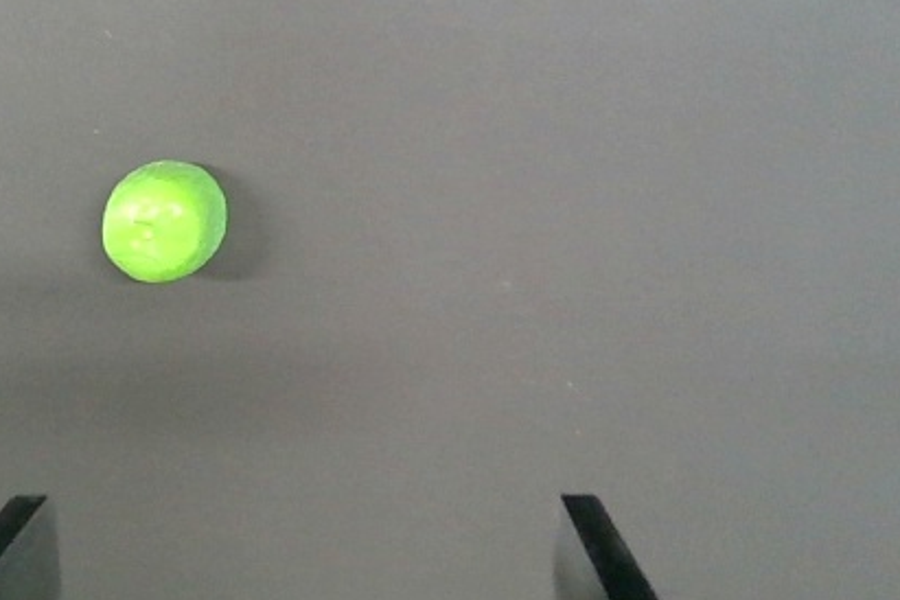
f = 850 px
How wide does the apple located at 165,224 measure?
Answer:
3.0 inches
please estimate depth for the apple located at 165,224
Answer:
19.8 inches
